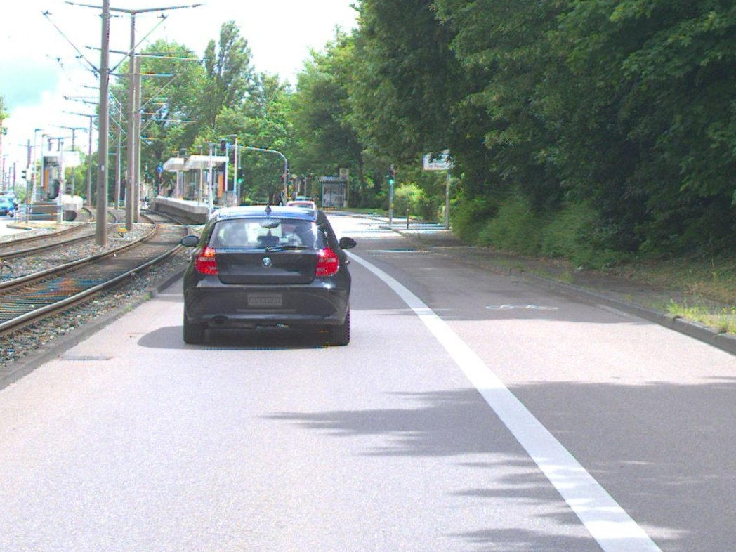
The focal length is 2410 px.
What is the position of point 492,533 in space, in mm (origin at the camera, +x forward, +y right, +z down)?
(11139, 576, 1180)

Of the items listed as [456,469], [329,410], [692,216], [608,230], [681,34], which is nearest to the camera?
[456,469]

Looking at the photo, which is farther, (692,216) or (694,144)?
(692,216)

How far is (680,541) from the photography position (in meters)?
10.9

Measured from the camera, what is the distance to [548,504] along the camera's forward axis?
12128 mm

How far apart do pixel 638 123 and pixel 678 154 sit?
3988 mm

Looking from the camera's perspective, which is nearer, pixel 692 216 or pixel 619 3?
pixel 619 3

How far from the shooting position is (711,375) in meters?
21.3

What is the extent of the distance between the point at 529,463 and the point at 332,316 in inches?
378

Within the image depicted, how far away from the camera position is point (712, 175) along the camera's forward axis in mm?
39503

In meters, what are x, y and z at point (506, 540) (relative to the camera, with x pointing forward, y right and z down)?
(11.07, 0.64, 1.20)

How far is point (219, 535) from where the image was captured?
10994 millimetres

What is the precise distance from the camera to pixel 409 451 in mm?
14668

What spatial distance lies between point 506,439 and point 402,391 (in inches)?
156

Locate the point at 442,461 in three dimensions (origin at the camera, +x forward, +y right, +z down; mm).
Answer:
(14273, 438, 1090)

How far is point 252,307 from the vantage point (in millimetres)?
23418

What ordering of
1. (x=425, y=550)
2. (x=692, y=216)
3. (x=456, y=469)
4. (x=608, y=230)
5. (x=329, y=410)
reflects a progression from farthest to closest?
1. (x=608, y=230)
2. (x=692, y=216)
3. (x=329, y=410)
4. (x=456, y=469)
5. (x=425, y=550)

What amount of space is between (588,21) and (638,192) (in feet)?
32.1

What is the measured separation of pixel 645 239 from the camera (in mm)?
47478

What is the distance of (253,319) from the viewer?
23.5m

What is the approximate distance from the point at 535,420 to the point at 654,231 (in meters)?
31.4

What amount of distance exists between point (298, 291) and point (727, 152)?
17096 mm

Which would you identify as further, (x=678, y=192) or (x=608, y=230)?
(x=608, y=230)
